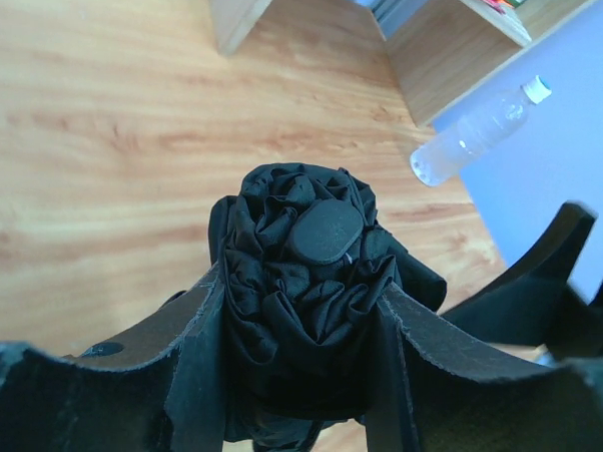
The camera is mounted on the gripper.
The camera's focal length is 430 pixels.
Q1. I need the width of the plastic bottle at pixel x=458, y=145.
A1. That'd be about 5.7 centimetres.

Q2. Tell me the actual length of the plastic bottle at pixel x=458, y=145.
A2. Approximately 21.1 centimetres.

Q3. Say the depth of the plastic bottle at pixel x=458, y=145.
A3. The depth is 62.0 centimetres.

